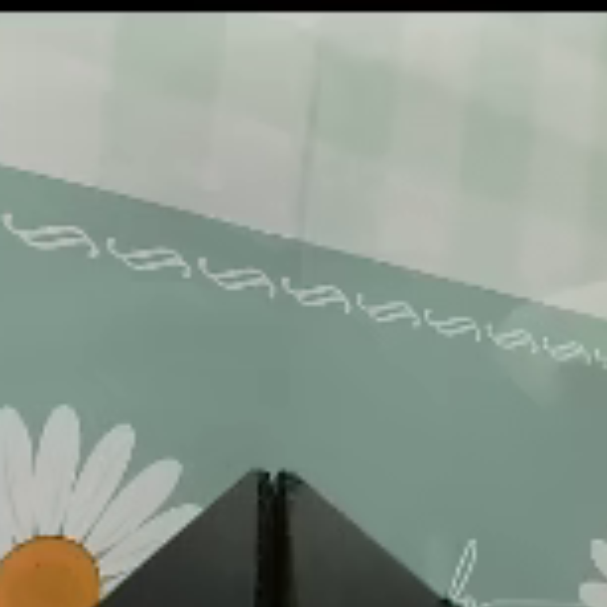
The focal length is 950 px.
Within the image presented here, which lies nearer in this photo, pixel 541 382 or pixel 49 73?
pixel 49 73

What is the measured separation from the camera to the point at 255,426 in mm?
342

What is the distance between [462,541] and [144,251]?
0.600 ft

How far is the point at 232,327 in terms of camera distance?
338 millimetres

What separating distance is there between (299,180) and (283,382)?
7.5 cm

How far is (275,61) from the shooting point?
0.351m

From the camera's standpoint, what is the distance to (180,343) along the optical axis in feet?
1.071

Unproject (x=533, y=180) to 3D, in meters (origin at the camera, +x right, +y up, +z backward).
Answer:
(0.100, 0.054, -0.421)

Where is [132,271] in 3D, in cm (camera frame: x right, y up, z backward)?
(-5.7, 1.1, -31.8)

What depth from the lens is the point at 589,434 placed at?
1.437ft

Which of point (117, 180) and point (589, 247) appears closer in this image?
point (117, 180)

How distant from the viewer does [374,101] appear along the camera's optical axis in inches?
14.76

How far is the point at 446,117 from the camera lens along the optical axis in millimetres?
395

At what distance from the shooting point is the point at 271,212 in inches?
13.69

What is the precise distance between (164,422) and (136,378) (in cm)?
1.8

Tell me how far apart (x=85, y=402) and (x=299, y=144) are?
0.124m

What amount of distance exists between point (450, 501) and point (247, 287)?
129mm

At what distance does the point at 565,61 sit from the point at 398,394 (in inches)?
6.85

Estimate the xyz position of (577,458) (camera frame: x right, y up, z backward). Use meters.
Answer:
(0.125, -0.071, -0.433)

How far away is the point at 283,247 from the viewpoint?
13.78 inches
